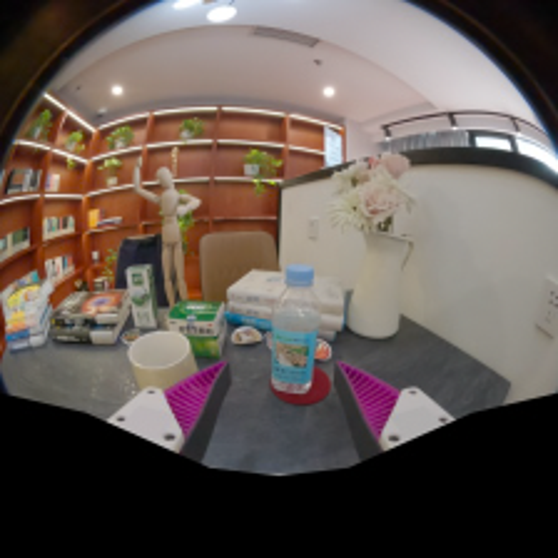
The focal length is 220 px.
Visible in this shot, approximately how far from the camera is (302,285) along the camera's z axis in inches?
9.03

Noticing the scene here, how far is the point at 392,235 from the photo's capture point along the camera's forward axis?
0.346 metres

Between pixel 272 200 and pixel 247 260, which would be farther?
pixel 272 200

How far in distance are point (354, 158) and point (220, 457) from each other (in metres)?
2.954

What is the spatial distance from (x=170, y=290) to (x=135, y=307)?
0.093 m

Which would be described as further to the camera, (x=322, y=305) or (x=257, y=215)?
(x=257, y=215)

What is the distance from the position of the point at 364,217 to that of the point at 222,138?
8.026ft

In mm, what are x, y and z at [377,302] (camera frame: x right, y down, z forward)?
(187, 48, 389)

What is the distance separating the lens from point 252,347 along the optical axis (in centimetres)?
37.8

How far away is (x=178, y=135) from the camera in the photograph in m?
1.886

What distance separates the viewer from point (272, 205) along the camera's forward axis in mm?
2470

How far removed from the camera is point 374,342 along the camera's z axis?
390mm

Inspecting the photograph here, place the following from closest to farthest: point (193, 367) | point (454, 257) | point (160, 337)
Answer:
point (193, 367) < point (160, 337) < point (454, 257)

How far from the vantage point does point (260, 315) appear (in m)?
0.425

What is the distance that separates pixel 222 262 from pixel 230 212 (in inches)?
59.32

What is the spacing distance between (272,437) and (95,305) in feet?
1.546

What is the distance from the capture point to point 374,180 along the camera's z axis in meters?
0.347

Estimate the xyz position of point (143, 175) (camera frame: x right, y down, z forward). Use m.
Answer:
(-1.473, -1.098, 1.793)

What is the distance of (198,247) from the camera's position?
2.306 metres

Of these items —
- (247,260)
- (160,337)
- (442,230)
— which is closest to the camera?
(160,337)

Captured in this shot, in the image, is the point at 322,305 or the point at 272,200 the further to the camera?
the point at 272,200

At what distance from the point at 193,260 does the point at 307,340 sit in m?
2.338

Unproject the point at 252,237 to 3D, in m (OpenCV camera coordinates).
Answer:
(-0.138, -0.200, 1.074)
